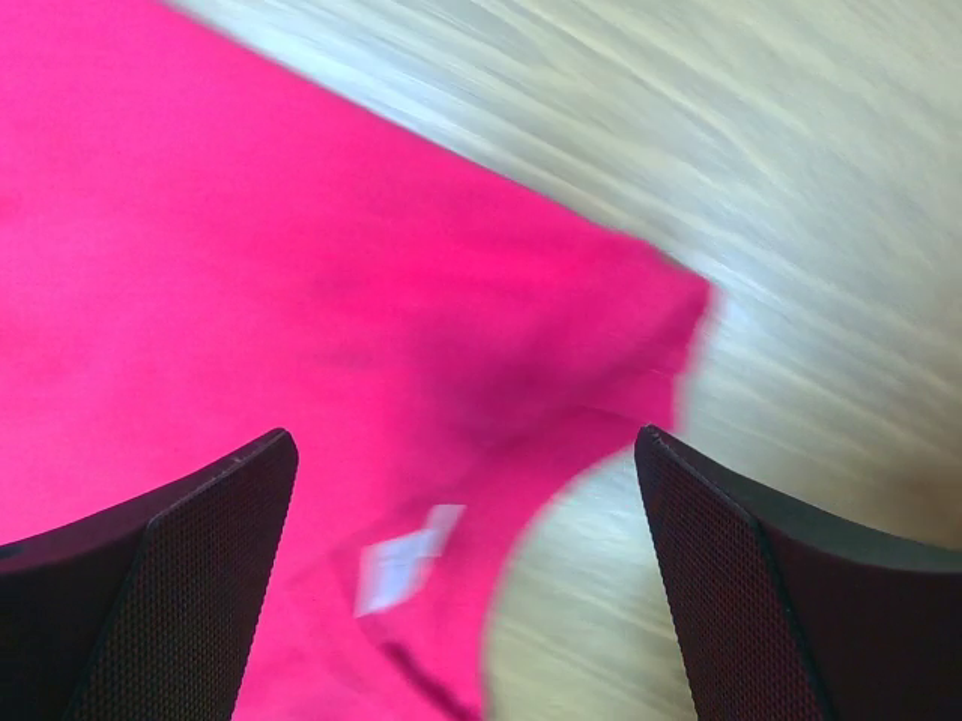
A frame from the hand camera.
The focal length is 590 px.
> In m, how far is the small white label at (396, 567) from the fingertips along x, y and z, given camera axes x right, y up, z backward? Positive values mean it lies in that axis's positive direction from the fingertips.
[-0.028, -0.057, -0.073]
